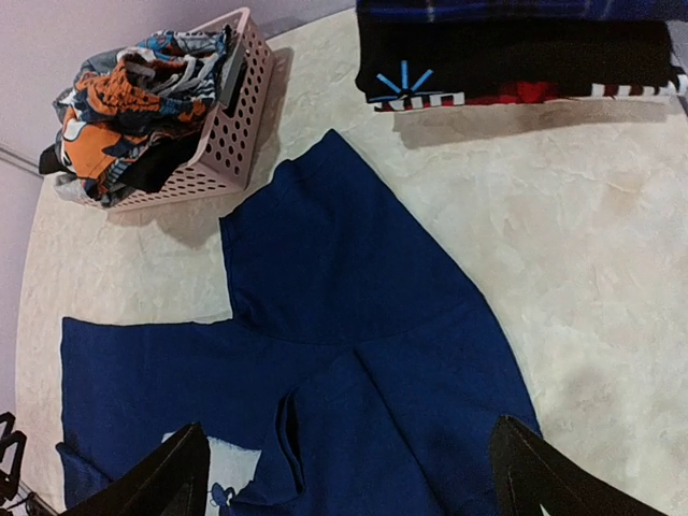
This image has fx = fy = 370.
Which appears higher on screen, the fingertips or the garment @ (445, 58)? the garment @ (445, 58)
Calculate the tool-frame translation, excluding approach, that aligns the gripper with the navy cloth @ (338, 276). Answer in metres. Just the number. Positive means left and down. 0.006, 0.052
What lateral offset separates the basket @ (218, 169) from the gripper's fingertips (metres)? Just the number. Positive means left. 0.117
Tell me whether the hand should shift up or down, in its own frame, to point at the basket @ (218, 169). up
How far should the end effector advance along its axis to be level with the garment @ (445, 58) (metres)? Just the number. 0.193
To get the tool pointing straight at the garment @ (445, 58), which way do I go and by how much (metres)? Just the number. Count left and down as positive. -0.068, -0.118
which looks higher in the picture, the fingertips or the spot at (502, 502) the fingertips
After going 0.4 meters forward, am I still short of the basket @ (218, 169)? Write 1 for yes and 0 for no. 0
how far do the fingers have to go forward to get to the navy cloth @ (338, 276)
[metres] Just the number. 0.199
